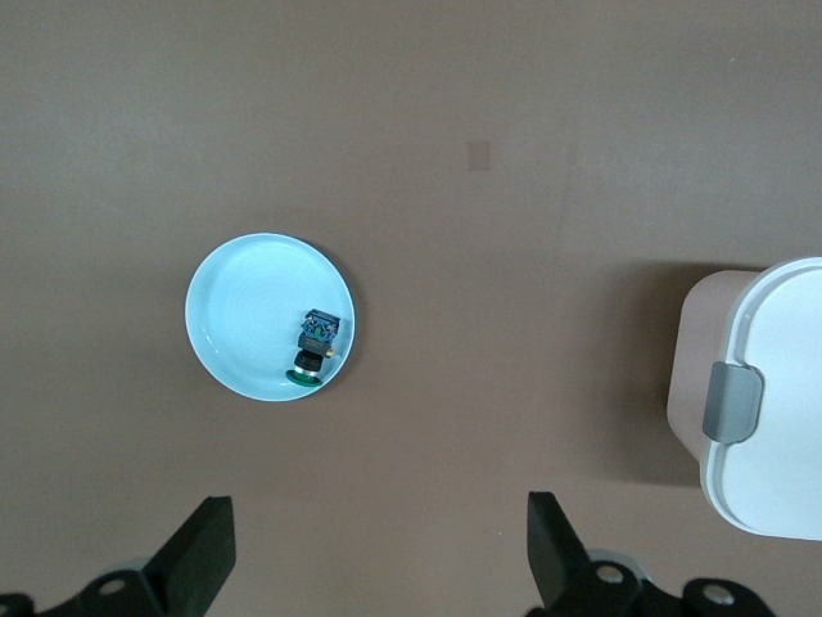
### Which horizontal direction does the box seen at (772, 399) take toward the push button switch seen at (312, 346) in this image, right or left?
left

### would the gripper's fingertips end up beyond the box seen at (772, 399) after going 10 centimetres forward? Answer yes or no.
No

